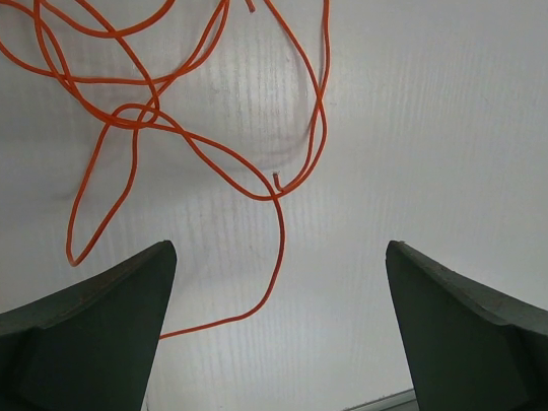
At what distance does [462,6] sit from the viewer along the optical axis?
203 mm

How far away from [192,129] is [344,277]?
124 millimetres

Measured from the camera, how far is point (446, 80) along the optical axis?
0.215 metres

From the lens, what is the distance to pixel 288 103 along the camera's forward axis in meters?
0.191

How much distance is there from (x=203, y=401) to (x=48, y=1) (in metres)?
0.213

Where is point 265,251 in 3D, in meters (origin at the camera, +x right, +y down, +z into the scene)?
(-0.005, 0.024, 0.214)

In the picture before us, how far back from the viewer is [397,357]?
10.88 inches

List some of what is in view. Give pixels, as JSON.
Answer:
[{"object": "orange cable", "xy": [149, 117]}]

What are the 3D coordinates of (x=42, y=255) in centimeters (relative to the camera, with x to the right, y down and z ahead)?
(-10.3, 2.2, 17.8)

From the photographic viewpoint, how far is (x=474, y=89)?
8.78 inches

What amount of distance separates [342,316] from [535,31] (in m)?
0.202

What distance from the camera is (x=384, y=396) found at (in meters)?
0.286

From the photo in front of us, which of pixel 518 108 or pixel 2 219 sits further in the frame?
pixel 518 108

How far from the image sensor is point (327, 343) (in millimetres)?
251

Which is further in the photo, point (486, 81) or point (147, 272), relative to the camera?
point (486, 81)

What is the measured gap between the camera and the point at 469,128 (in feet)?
0.758

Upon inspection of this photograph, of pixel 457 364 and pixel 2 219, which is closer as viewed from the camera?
pixel 457 364
